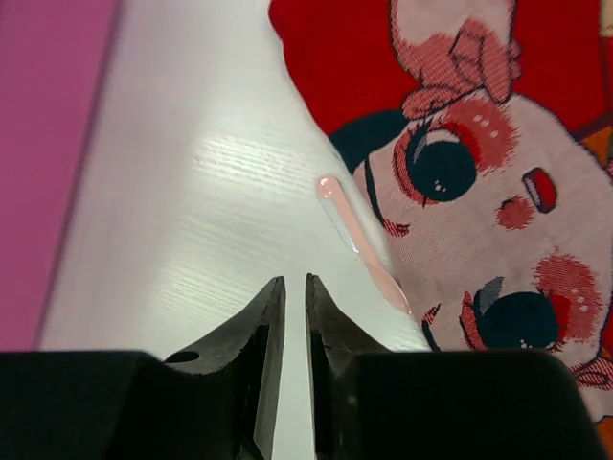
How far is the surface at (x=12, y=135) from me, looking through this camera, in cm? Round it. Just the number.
27
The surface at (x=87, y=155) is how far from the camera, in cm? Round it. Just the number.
27
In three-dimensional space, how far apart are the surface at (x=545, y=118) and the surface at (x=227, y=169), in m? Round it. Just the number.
0.20
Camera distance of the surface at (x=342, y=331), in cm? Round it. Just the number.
9
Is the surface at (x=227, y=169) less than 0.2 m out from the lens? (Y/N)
N
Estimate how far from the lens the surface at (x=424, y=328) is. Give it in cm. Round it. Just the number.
24
